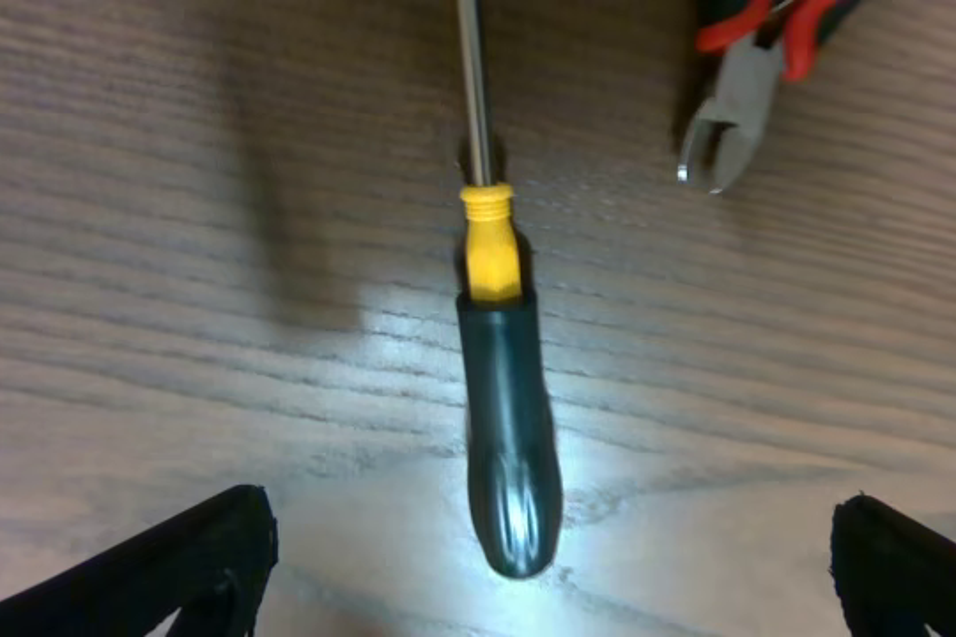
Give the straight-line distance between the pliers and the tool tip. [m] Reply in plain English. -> The pliers is located 0.103 m from the end effector's fingertips.
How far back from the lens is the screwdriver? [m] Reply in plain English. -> The screwdriver is at a depth of 0.132 m.
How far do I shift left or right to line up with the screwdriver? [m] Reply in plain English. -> The side-to-side move that centers the gripper on the screwdriver is 0.009 m left.
